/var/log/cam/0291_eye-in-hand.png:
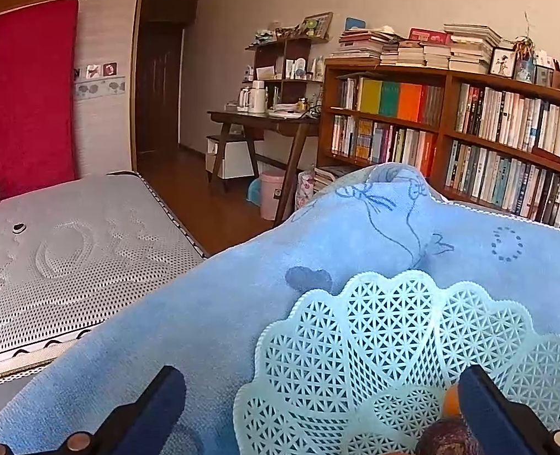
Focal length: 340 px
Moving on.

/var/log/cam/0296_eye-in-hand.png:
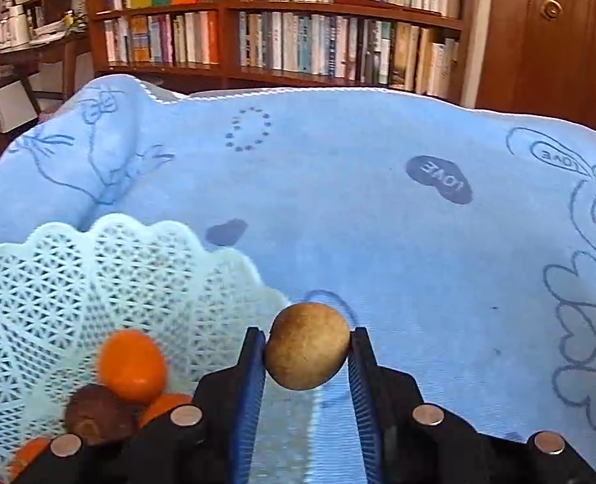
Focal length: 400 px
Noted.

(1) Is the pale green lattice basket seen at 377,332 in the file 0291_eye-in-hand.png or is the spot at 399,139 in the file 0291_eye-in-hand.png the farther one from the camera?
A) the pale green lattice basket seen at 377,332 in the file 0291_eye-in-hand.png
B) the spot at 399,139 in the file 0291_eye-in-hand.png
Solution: B
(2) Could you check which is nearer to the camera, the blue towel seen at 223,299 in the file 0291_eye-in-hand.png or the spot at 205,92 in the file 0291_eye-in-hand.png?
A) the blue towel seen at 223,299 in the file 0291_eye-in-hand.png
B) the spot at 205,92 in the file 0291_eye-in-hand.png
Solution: A
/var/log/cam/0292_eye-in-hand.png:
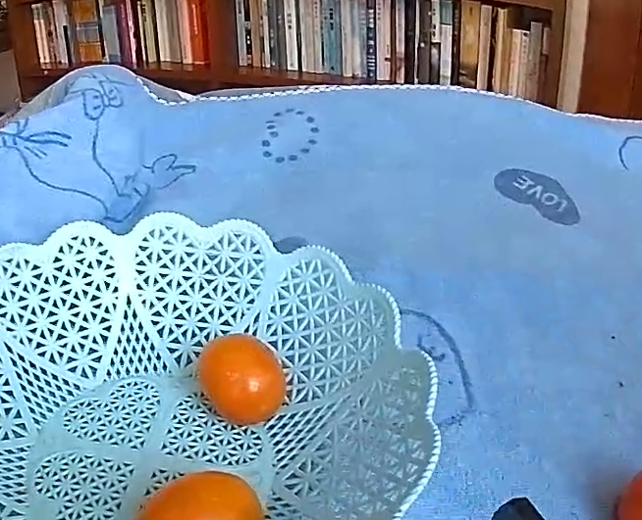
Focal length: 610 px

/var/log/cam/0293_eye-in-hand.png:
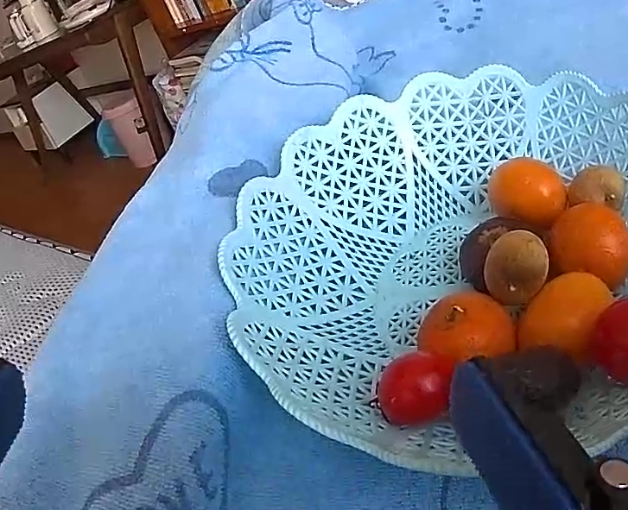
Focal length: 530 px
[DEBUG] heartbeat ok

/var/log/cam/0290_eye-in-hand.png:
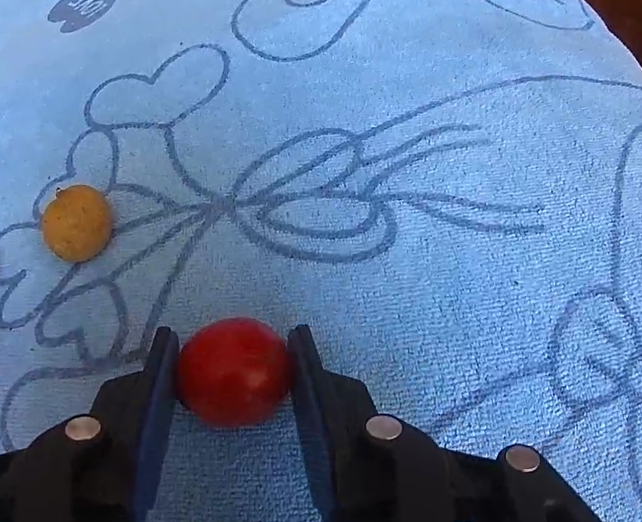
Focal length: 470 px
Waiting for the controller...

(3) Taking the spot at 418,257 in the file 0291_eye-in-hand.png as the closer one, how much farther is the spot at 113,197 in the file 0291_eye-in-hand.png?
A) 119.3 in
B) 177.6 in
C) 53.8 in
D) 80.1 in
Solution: C
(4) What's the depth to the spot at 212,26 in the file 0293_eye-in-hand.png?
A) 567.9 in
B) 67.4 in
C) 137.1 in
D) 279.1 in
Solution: B
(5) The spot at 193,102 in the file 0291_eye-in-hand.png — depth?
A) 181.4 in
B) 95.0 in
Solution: A
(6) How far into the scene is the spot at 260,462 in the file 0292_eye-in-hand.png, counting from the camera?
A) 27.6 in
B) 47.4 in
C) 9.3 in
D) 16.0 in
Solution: C
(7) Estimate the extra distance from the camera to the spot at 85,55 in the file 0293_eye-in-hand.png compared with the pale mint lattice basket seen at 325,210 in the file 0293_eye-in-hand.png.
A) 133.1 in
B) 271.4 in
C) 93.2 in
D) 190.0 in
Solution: C
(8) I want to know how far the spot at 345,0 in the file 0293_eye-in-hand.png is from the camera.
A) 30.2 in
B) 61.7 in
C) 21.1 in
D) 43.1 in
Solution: C
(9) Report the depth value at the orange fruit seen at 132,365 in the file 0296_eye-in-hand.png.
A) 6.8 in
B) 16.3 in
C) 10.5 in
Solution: A
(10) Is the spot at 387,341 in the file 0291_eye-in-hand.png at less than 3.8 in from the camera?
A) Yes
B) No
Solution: B
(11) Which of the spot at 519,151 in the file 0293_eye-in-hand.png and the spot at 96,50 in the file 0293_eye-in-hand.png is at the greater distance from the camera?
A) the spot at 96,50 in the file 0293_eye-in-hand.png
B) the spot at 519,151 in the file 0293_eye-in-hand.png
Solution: A
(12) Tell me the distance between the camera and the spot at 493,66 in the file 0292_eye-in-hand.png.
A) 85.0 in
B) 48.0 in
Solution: B
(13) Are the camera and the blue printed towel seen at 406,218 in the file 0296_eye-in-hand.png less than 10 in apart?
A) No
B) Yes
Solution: A
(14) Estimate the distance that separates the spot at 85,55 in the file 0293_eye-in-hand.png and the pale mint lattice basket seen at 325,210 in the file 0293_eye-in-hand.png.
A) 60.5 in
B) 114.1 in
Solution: B
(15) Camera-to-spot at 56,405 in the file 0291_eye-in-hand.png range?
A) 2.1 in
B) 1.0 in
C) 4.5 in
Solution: C
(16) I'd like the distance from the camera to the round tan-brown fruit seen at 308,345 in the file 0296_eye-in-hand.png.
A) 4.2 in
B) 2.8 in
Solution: A
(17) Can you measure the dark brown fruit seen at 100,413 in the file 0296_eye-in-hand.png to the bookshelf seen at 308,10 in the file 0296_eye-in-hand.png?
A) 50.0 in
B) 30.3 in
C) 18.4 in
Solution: A
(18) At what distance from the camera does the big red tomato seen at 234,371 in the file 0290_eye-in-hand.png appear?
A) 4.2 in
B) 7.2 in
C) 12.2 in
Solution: A
